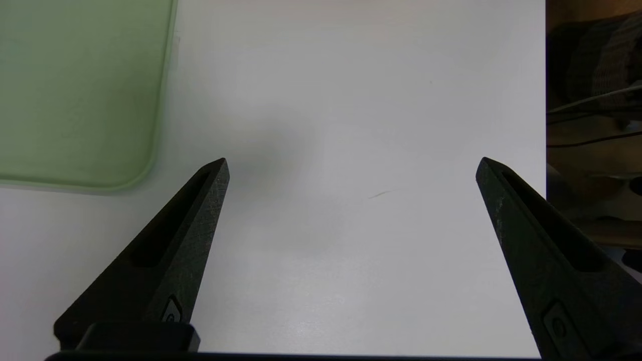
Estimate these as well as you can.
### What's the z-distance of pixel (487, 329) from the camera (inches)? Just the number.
13.0

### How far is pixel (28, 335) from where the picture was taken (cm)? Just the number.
23.6

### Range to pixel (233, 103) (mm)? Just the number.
291

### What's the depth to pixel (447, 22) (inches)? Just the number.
14.1

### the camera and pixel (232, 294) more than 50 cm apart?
No

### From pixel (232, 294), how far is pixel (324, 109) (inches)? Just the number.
7.3

